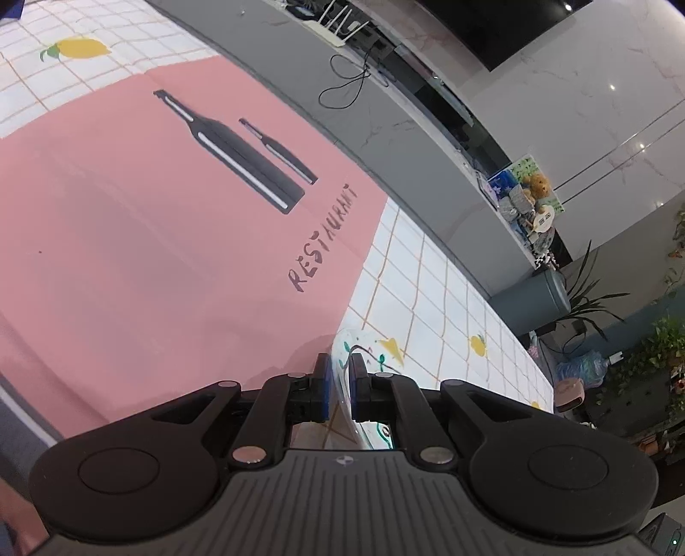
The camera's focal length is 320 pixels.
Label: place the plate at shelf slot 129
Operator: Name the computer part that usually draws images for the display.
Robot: The graphics card (GPU)
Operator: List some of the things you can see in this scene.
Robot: Gripper, pink mat, patterned plate, tiled-pattern cloth, potted plant, stuffed toy, cable, water bottle
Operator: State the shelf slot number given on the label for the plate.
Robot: The plate should go in shelf slot 129.
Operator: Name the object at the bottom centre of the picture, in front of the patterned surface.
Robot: It is a black two-fingered robot gripper.
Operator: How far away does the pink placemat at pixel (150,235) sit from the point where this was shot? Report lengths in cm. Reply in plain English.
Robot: It's about 16.2 centimetres away.
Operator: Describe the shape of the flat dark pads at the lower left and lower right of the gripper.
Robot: They are rounded, with a circular outline marked on each.
